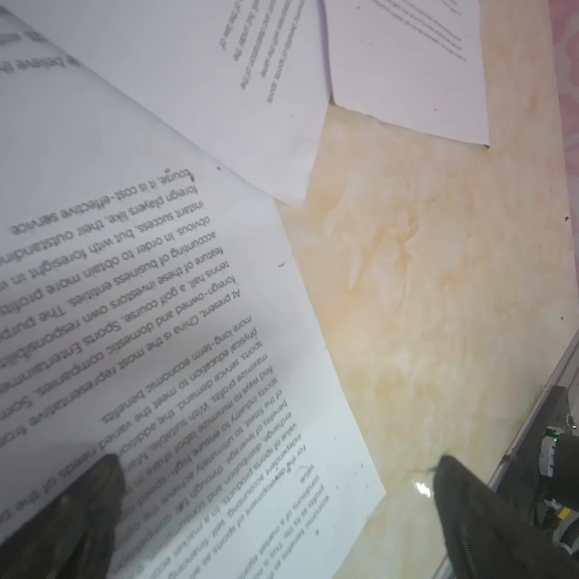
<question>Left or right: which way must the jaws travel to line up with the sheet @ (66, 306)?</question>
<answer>In the photo, the sheet @ (66, 306) is found to the left of the gripper.</answer>
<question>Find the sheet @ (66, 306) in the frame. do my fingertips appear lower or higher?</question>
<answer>In the frame, the fingertips appear lower than the sheet @ (66, 306).</answer>
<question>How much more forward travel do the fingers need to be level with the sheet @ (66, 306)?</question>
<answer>The forward distance from the fingertips along the gripper's axis to the sheet @ (66, 306) is 1.8 centimetres.</answer>
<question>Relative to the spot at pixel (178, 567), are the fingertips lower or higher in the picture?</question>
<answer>The fingertips are higher in the picture.</answer>
